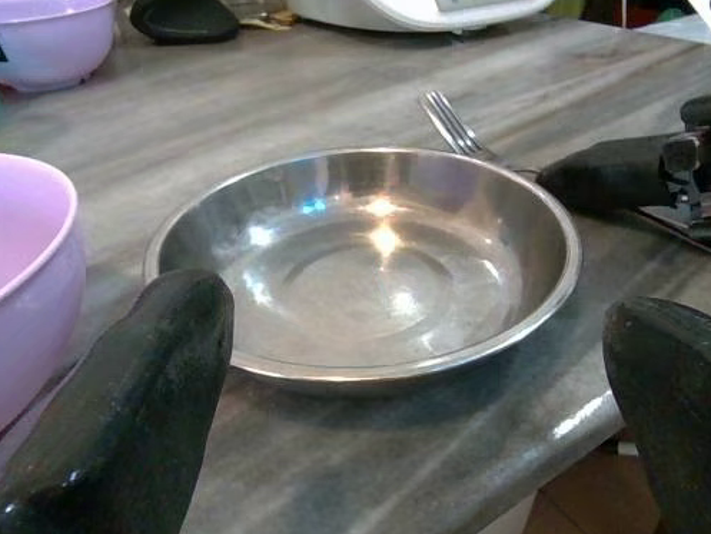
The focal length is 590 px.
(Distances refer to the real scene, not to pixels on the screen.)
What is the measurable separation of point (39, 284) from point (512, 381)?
146mm

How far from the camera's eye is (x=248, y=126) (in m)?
0.42

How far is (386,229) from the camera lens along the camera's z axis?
0.27 meters

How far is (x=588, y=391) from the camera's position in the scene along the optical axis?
0.19 meters

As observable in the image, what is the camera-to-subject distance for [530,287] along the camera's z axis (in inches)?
8.86

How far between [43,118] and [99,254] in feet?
0.79

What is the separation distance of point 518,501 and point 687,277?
129 millimetres

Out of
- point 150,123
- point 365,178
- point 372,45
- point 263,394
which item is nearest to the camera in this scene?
point 263,394

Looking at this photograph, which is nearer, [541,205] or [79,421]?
[79,421]

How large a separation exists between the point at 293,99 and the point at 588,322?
1.051 ft

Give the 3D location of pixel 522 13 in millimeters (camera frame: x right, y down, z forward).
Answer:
(171, -258, 590)

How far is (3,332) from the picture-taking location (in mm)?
145

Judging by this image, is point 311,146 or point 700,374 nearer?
point 700,374

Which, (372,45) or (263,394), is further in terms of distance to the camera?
(372,45)

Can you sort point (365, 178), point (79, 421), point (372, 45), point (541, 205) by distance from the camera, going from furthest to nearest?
point (372, 45) → point (365, 178) → point (541, 205) → point (79, 421)

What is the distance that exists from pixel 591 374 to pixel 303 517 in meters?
0.11

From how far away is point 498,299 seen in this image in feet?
0.75

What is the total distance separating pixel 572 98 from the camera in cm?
42.7

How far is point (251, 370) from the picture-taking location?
0.17 m

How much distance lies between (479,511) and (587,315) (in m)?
0.09

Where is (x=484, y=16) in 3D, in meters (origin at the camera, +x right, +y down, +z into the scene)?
(0.127, -0.247, 0.571)

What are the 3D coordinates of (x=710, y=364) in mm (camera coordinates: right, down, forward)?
(45, 12, 72)

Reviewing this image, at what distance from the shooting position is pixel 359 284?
0.807ft
